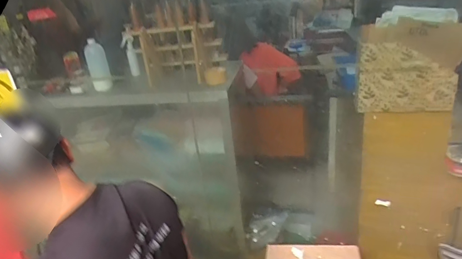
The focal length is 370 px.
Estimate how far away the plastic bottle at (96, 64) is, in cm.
144.4
